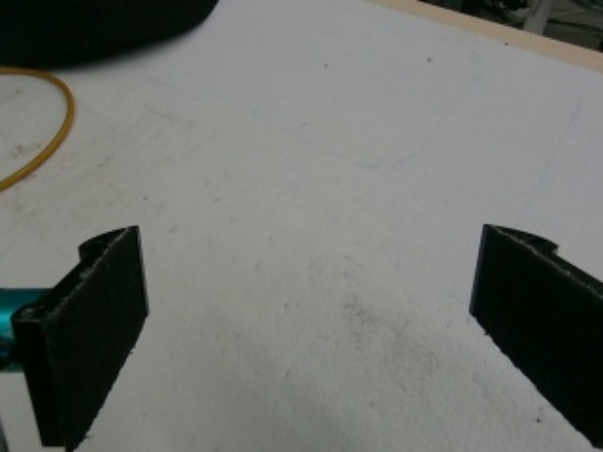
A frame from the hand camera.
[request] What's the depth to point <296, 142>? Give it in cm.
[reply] Point <296, 142> sits about 27.9 centimeters away.
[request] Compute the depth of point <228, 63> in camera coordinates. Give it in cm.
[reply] Approximately 33.7 centimeters.
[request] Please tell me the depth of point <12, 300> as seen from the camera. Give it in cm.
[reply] About 7.0 centimeters.
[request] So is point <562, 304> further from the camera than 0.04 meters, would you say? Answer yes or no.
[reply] Yes
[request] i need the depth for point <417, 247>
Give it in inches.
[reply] Depth: 9.0 inches.
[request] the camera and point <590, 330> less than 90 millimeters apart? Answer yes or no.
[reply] Yes
